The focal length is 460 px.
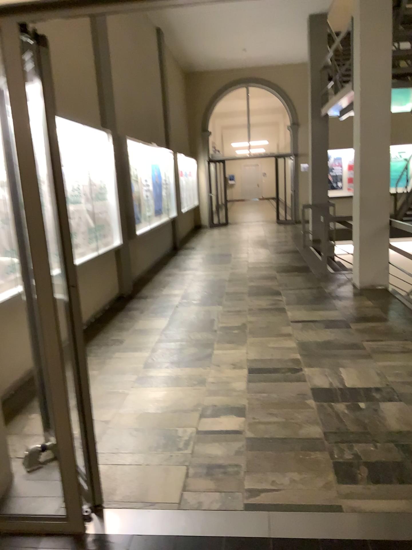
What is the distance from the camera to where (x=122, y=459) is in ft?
8.16

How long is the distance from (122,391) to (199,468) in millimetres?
1126

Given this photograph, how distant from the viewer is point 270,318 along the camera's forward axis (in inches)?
187

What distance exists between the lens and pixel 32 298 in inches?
71.8

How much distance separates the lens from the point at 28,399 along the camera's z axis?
2.01m

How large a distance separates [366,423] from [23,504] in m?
1.92

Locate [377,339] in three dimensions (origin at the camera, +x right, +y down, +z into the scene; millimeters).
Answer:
(1529, 624, 4043)

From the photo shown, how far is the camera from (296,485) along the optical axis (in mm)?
2205

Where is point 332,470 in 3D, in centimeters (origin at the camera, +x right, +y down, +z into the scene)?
(64, 101, 230)

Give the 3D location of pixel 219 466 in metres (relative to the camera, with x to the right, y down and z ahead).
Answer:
(0.07, 1.04, 2.40)

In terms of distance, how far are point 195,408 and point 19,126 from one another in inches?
81.4

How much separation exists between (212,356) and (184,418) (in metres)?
1.03

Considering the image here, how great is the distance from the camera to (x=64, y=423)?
195cm

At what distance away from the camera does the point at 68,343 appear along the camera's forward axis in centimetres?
201

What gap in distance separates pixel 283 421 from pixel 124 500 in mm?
1083

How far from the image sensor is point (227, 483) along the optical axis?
7.43ft

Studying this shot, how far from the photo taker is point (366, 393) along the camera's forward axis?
3094 mm
